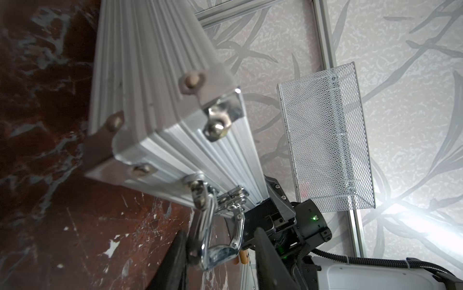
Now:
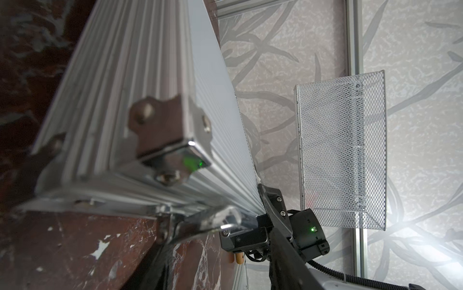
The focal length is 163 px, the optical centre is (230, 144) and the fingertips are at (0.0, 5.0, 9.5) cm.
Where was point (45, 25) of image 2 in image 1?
[47, 45]
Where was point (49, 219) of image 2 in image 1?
[64, 219]
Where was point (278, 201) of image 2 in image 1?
[277, 188]
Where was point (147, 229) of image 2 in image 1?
[152, 229]
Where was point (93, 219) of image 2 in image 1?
[103, 219]
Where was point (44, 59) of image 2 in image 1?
[48, 75]
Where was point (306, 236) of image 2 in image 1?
[308, 225]
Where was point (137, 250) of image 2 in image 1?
[145, 250]
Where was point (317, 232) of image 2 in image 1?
[319, 220]
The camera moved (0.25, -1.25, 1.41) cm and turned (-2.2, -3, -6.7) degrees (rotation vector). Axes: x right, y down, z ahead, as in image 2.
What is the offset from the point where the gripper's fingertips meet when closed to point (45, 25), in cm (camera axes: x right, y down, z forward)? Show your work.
Same point in image 1: (47, 45)
Lens distortion: small
With the camera's turn undone = (47, 45) rotated by (2.2, 3, 6.7) degrees = (73, 22)
Parallax in x = 73 - 45 = 28 px
Pixels from centre = 73 - 230 = -157 px
Depth = (focal length · move right - pixels from centre · move ahead) / parallax = (163 · 0.25 - (-157) · 1.41) / 28 = (40.75 - (-221.37)) / 28 = 262.12 / 28 = 9.4 cm
Right of the camera ≈ -10.7 cm
Down from the camera ≈ -6.4 cm
From the fingertips = (right, down, depth) - fingertips = (-10.7, -6.4, 9.4) - (0.0, 5.0, 9.5) = (-10.7, -11.4, -0.1) cm
Between the fingers? no
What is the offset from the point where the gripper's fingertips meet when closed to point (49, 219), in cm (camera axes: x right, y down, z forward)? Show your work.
Same point in image 1: (64, 219)
Lens distortion: small
With the camera's turn undone = (64, 219) rotated by (2.2, 3, 6.7) degrees = (76, 190)
Parallax in y = 190 - 219 = -29 px
Pixels from centre = 190 - 144 = 46 px
Depth = (focal length · move down - pixels from centre · move ahead) / parallax = (163 · (-1.25) - 46 · 1.41) / (-29) = (-203.75 - 64.86) / (-29) = -268.61 / (-29) = 9.3 cm
Right of the camera ≈ -10.4 cm
Down from the camera ≈ 4.0 cm
From the fingertips = (right, down, depth) - fingertips = (-10.4, 4.0, 9.3) - (0.0, 5.0, 9.5) = (-10.4, -1.0, -0.2) cm
Between the fingers? no
